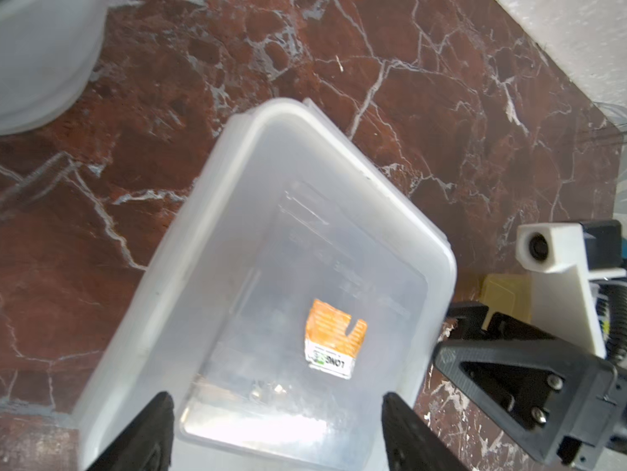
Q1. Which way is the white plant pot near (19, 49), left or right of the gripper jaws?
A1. Left

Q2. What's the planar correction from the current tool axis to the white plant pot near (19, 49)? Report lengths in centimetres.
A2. Left by 6.3cm, up by 9.8cm

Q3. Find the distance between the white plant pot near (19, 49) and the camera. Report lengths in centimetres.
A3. 6.8cm

